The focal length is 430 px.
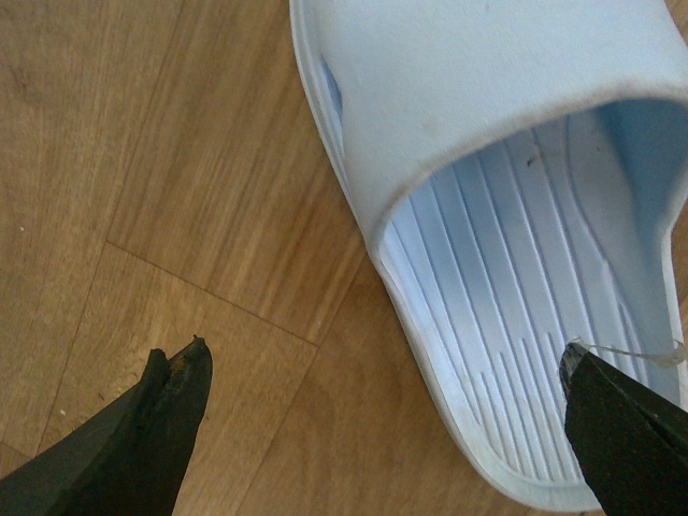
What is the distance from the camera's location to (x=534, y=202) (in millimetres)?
154

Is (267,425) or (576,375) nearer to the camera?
(576,375)

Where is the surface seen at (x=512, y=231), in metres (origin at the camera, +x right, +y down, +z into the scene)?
(0.062, -0.012, 0.157)

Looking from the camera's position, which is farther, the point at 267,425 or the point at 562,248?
the point at 267,425

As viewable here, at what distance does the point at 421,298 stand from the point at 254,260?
0.072 metres

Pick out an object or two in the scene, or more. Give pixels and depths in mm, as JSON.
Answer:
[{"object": "wood floor", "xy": [130, 161], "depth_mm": 190}]

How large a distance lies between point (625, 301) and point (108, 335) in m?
0.219

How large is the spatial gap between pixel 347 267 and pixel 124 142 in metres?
0.114

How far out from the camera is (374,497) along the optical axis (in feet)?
0.615

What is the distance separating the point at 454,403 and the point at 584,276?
0.228ft

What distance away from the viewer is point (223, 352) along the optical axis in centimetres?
19.2

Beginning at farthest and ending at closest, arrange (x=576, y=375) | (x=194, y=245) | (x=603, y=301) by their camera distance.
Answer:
(x=194, y=245) → (x=603, y=301) → (x=576, y=375)

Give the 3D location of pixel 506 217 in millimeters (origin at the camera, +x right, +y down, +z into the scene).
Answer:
(60, -17, 157)

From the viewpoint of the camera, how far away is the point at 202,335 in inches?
7.60

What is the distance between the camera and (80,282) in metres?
0.203

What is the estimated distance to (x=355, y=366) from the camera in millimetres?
181

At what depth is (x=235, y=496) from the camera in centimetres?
20.1

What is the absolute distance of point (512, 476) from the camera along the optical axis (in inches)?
6.71
